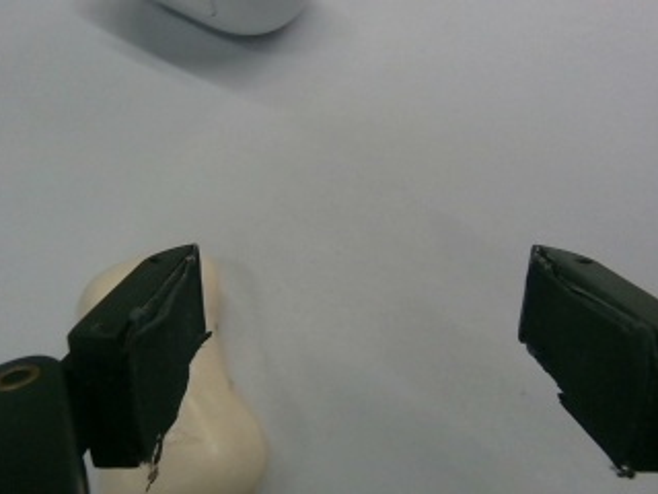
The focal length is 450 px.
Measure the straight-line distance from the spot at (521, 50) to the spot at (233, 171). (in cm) roughly 17.9 cm
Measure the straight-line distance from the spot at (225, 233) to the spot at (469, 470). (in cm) roughly 13.5 cm
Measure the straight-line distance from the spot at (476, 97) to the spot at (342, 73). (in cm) roughly 7.3 cm
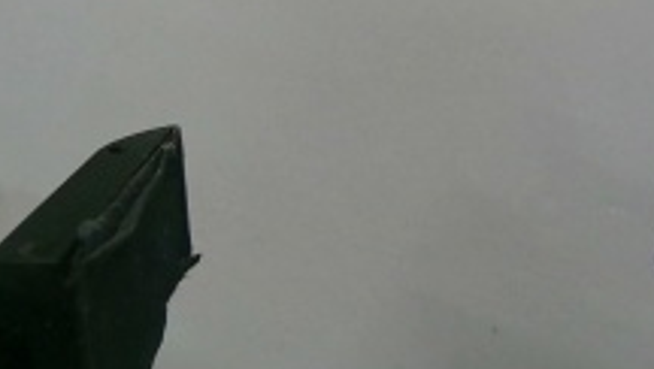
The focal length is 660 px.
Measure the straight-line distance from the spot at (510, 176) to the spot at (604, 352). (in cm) roughly 4.7 cm
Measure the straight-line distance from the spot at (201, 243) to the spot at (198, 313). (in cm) roughly 1.7 cm
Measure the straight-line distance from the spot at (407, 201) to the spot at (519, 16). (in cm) roughly 7.0 cm
